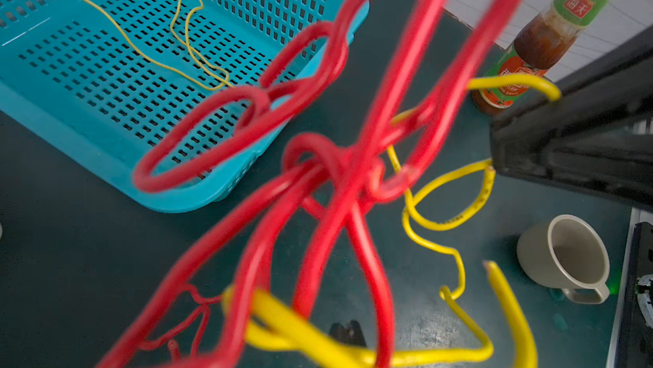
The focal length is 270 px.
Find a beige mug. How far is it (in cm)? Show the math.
Location: (571, 259)
Endpoints: (553, 288), (586, 223)
Size in pixels = sqrt((586 - 553)^2 + (288 - 223)^2) = 73 px
Physical size ≈ 7.0 cm
Depth = focal length * physical size / size in pixels = 270 * 7.0 / 73 = 25.9 cm
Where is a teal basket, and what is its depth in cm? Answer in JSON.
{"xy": [55, 67], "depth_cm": 28.1}
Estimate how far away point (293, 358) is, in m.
0.23
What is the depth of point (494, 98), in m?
0.35
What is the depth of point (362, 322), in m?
0.25
